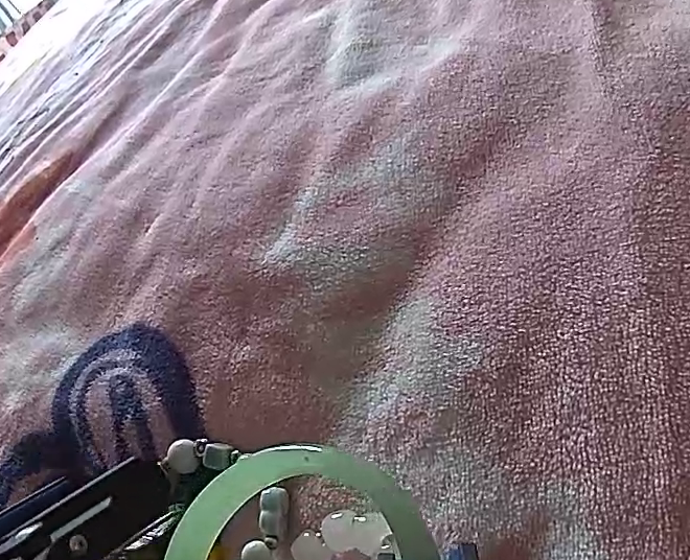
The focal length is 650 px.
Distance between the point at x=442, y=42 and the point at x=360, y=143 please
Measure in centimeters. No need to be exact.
7 cm

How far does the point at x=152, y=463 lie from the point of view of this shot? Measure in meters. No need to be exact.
0.17 m

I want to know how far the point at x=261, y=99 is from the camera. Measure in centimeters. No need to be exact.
30 cm

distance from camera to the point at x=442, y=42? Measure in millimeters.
250 mm

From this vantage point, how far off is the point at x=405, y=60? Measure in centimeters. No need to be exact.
26 cm

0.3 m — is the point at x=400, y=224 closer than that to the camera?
yes

